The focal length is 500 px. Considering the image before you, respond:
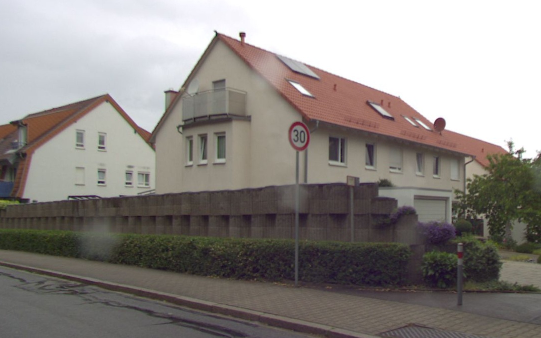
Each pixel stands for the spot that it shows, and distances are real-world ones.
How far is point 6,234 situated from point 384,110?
2076 centimetres

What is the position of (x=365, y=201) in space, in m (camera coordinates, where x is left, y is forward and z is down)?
(-1.97, 10.22, 0.65)

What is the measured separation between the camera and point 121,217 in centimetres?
1790

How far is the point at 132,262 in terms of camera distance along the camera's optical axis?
1473 cm

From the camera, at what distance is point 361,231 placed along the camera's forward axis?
396 inches

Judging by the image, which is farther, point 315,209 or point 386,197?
point 315,209

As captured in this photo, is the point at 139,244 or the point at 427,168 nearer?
the point at 139,244

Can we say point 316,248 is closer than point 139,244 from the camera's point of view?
Yes

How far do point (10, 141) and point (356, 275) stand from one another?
148 feet

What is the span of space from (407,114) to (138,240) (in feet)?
77.2

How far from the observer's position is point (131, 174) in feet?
147

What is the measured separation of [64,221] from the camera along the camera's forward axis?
21.5 meters

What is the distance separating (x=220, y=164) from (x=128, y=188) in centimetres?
2400

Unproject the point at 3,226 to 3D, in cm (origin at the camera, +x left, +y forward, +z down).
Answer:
(1366, 2781, 298)

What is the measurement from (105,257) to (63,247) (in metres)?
3.42

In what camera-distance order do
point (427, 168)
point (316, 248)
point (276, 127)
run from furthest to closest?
point (427, 168)
point (276, 127)
point (316, 248)

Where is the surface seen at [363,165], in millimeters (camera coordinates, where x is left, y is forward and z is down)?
(-4578, 24190, -202)

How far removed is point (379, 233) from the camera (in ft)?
33.0

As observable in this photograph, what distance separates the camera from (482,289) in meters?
8.85

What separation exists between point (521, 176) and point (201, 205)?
1961 cm

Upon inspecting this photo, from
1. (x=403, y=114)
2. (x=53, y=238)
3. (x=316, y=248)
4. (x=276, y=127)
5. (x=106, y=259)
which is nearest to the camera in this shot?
(x=316, y=248)

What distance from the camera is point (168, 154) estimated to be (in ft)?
90.6

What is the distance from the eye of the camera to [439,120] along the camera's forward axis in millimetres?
32733
